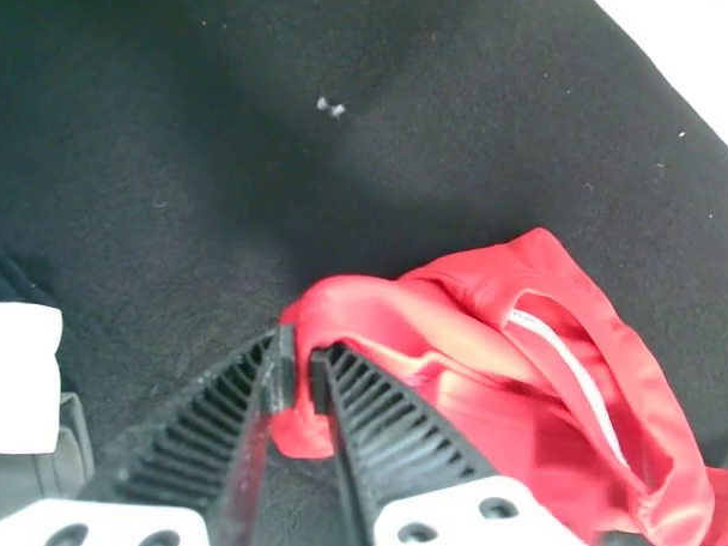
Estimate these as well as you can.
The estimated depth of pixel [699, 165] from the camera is 26.7 centimeters.
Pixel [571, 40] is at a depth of 27.7 centimeters.
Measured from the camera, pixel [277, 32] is 28.1 centimeters away.
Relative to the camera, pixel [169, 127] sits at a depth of 27.5 centimeters.
